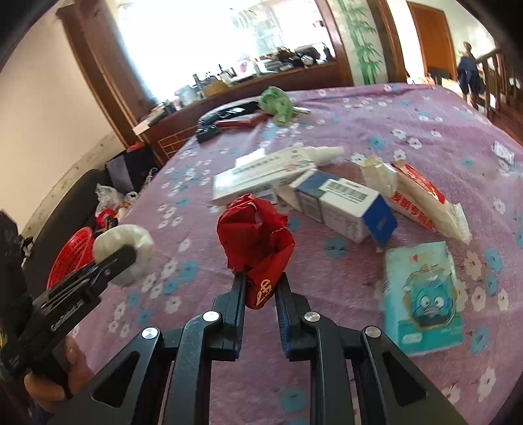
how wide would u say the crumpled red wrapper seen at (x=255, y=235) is Probably around 0.042 meters.
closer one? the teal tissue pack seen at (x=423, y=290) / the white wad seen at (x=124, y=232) It's the teal tissue pack.
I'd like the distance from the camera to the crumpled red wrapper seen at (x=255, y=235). The crumpled red wrapper seen at (x=255, y=235) sits about 0.117 meters away.
